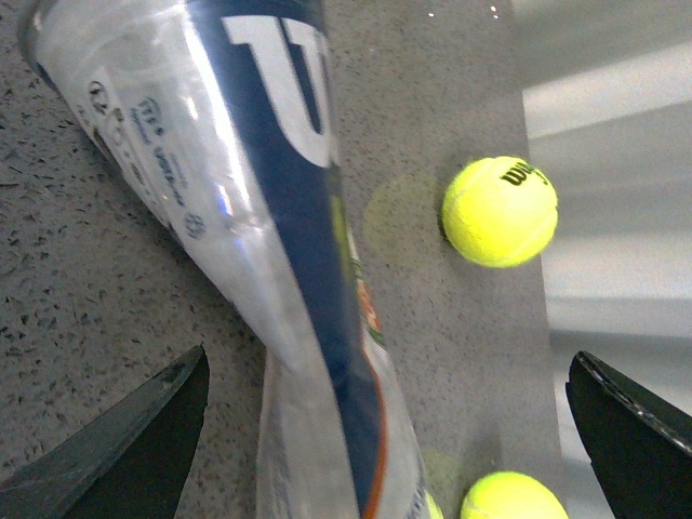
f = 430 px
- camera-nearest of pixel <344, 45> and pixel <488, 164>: pixel <344, 45>
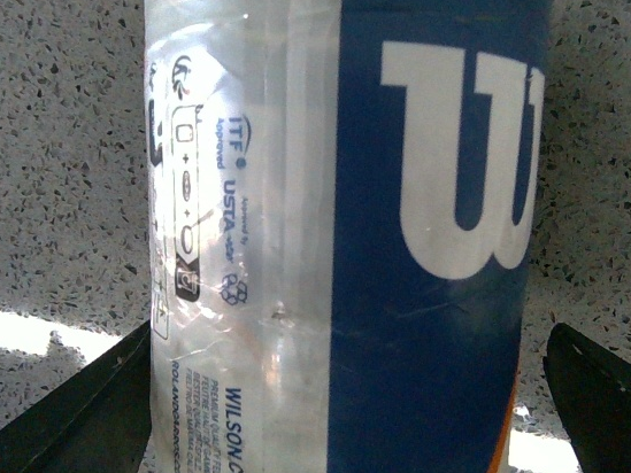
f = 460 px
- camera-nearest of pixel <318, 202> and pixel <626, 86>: pixel <318, 202>
